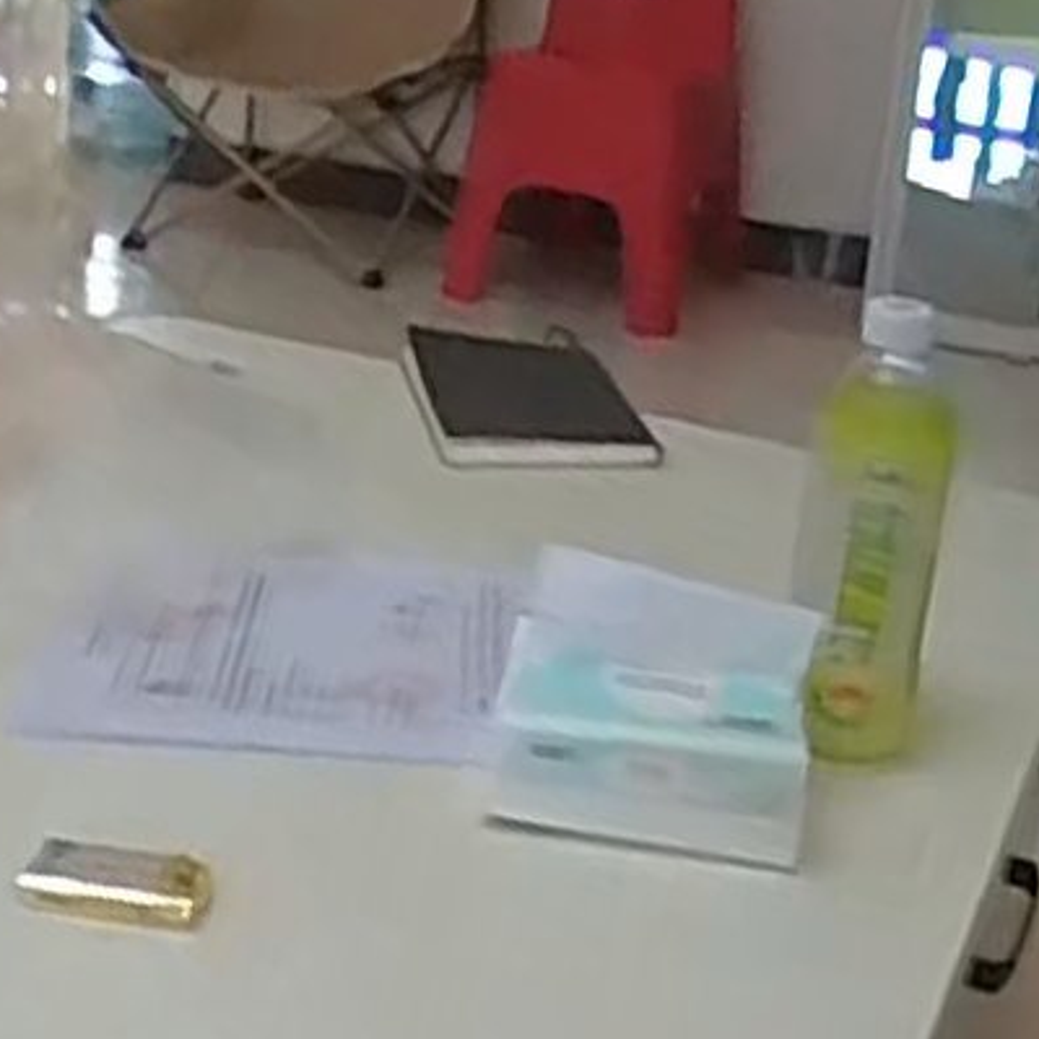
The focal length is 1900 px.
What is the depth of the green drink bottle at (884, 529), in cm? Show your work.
Edges: (908, 298), (836, 764)
Physical size ≈ 20.3 cm
Size in pixels = √((908 - 836)² + (764 - 298)²) = 472 px
Distance from the camera = focal length · physical size / size in pixels = 1900 · 20.3 / 472 = 81.7 cm
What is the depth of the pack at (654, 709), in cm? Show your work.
Edges: (496, 698), (809, 760)
Physical size ≈ 13.4 cm
Size in pixels = √((809 - 496)² + (760 - 698)²) = 319 px
Distance from the camera = focal length · physical size / size in pixels = 1900 · 13.4 / 319 = 79.8 cm
